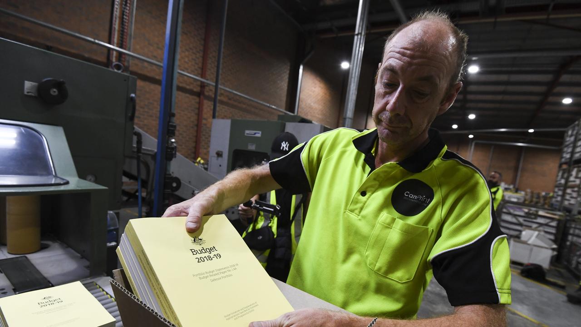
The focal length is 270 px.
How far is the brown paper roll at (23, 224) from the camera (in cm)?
113.7
